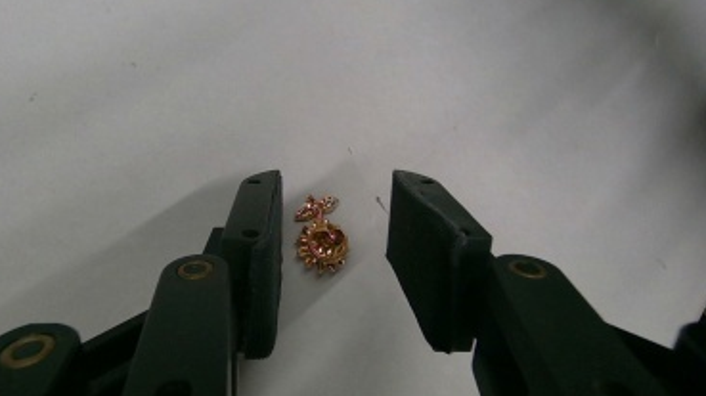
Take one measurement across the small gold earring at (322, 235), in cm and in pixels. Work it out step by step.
True size ≈ 2.1 cm
Edge pixels: (322, 198), (322, 272)
Size in pixels = 272 − 198 = 74 px
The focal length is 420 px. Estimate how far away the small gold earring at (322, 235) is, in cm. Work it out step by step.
Depth = focal length × true size / size in pixels = 420 × 2.1 / 74 = 11.9 cm
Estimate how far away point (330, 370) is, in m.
0.110
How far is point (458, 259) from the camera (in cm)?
7.2
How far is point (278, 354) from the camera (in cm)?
10.6
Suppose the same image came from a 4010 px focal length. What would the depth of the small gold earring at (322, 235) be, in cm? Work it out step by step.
Depth = focal length × true size / size in pixels = 4010 × 2.1 / 74 = 113.8 cm
